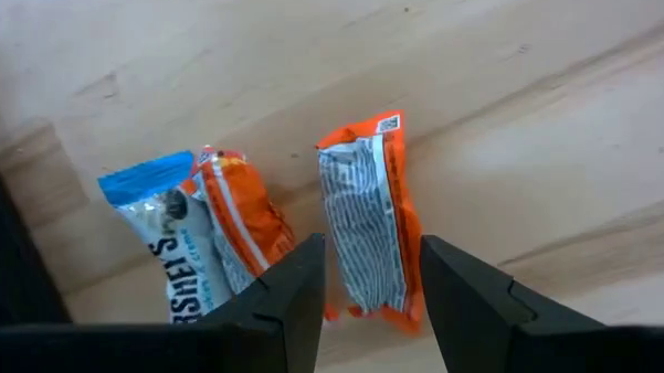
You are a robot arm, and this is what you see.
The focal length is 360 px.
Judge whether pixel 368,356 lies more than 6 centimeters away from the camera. yes
